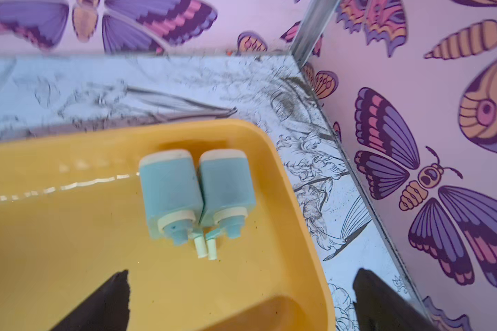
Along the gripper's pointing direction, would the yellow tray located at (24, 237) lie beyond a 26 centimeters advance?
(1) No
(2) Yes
(1) No
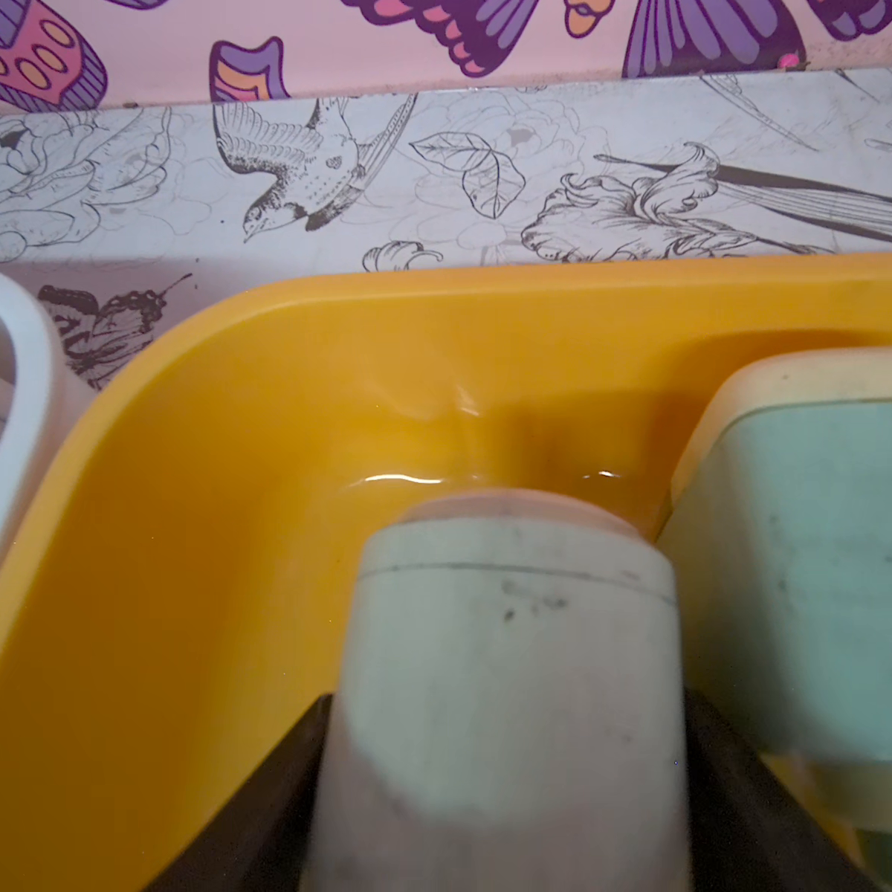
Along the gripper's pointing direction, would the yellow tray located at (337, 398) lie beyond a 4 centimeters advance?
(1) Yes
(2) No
(1) Yes
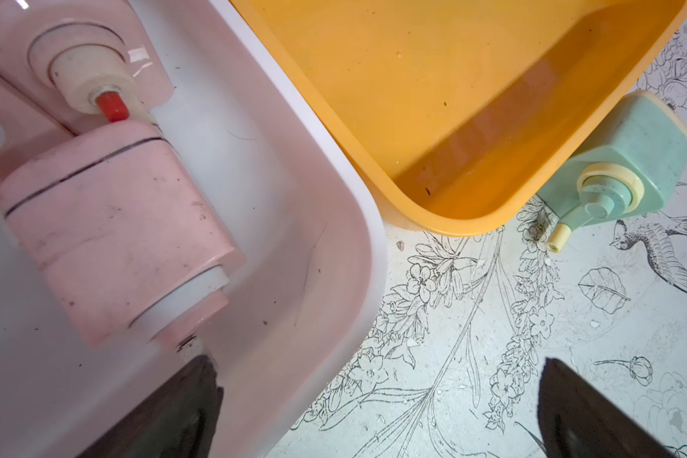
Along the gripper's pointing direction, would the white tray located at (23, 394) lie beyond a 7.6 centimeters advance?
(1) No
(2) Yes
(1) No
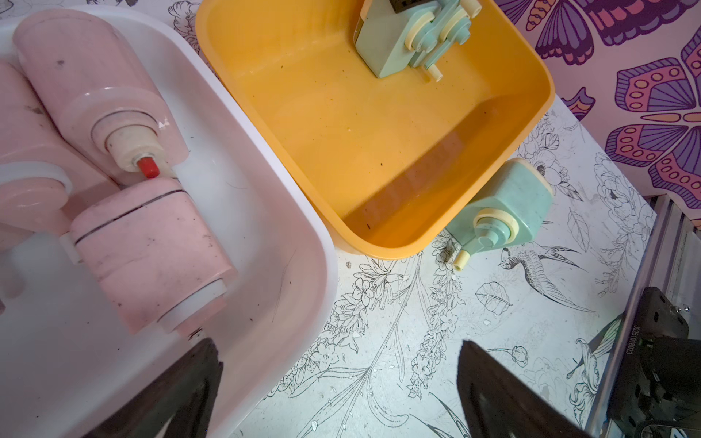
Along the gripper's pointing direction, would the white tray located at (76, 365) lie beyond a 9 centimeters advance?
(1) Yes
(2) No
(2) No
